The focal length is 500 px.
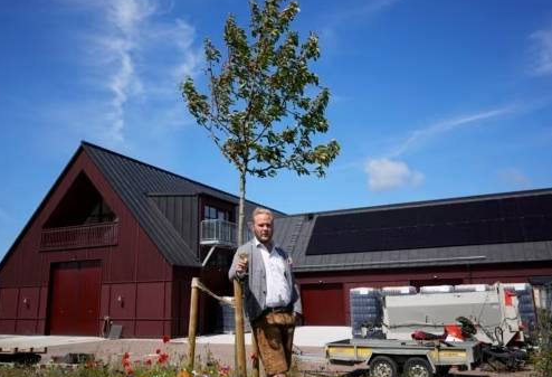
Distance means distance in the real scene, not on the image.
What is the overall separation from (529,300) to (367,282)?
10.8m

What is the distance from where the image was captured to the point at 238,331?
5.92 m

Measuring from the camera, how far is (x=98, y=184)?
2527cm

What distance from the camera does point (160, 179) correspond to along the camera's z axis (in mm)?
30025

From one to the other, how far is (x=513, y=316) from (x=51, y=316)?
71.7 feet

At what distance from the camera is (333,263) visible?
27.5m

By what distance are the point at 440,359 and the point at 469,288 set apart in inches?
211

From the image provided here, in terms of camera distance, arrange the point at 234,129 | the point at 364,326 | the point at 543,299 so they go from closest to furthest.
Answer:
the point at 234,129
the point at 364,326
the point at 543,299

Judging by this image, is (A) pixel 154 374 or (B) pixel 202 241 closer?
(A) pixel 154 374

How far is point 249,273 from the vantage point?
5025 mm

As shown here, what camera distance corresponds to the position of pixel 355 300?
62.1 feet

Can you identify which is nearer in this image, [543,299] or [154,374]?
[154,374]

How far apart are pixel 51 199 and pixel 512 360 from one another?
76.9 feet

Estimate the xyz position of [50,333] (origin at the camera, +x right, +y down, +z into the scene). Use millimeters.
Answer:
(-11632, 7503, 25358)

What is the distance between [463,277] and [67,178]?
2088cm

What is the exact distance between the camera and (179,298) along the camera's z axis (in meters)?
23.0

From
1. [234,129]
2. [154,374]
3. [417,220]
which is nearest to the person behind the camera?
[154,374]

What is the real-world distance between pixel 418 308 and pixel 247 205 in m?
25.3

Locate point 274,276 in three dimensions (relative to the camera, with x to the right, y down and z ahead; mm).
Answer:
(-20, 889, 5046)

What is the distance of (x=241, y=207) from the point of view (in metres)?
8.78

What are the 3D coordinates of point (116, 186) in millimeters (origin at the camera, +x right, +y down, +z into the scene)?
(-8041, -111, 24760)

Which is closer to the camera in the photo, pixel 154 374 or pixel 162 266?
pixel 154 374

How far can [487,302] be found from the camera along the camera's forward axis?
46.3ft
